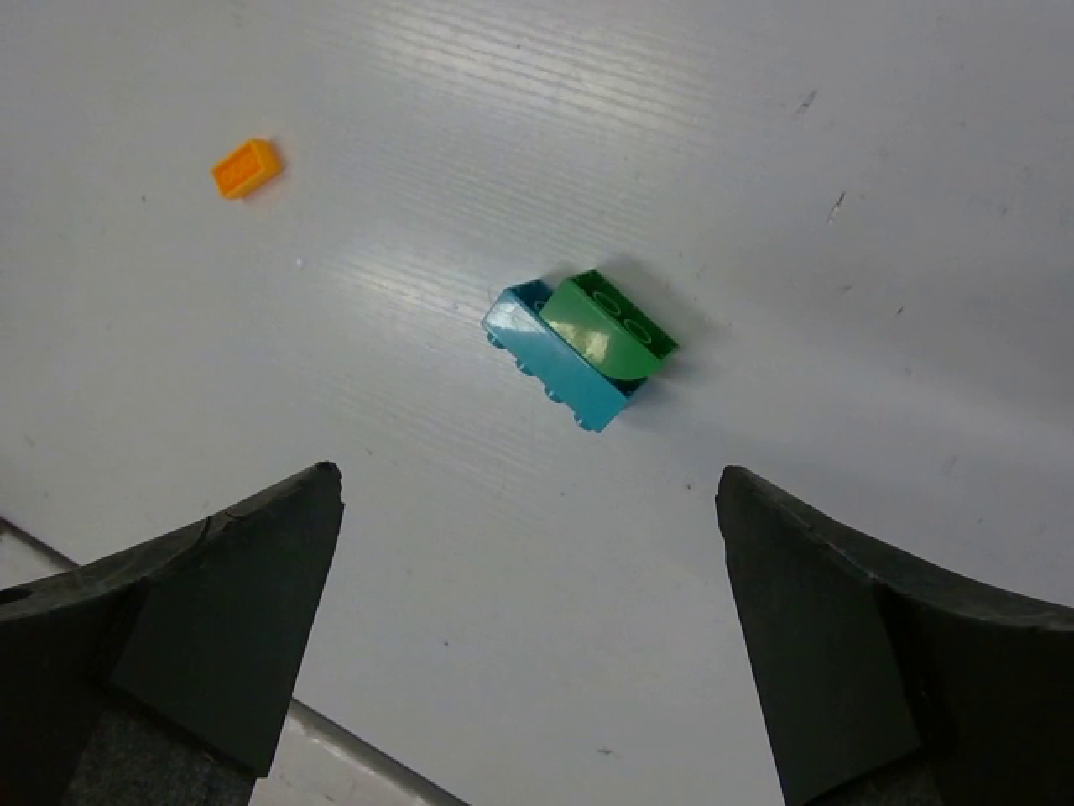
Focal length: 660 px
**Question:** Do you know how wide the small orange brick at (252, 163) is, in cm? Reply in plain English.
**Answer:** Edge to edge, the small orange brick at (252, 163) spans 2.0cm.

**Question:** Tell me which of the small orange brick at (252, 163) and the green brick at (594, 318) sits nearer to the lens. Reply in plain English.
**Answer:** Between the small orange brick at (252, 163) and the green brick at (594, 318), the one closer to the camera is the green brick.

